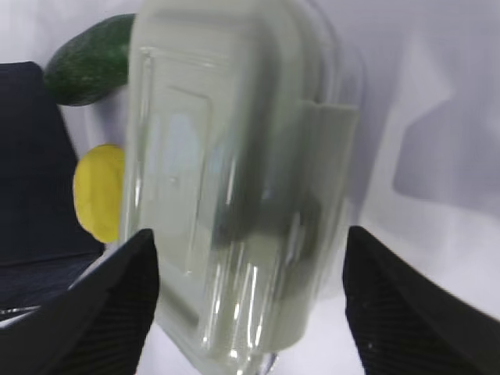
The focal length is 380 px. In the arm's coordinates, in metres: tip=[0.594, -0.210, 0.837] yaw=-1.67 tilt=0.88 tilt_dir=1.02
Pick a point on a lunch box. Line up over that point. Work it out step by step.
Lunch box: at (235, 180)
Where the gripper would land: (251, 252)
Offset right in the picture: about -0.004 m
Offset up in the picture: about 0.024 m
Picture right, in the arm's axes = (cos(yaw), sin(yaw)) = (cos(-1.67), sin(-1.67)) = (-0.099, -0.995)
Picture up, in the arm's axes = (-sin(yaw), cos(yaw)) = (0.995, -0.099)
Move = offset right * picture right + offset up * picture up = -0.004 * (-0.099, -0.995) + 0.024 * (0.995, -0.099) = (0.024, 0.002) m
New position = tip + move = (0.594, -0.210) + (0.024, 0.002) = (0.618, -0.208) m
Distance to move = sqrt(0.024^2 + 0.002^2) = 0.024 m
Lined up to begin with (within 0.02 m)? 0.024 >= 0.02, so no
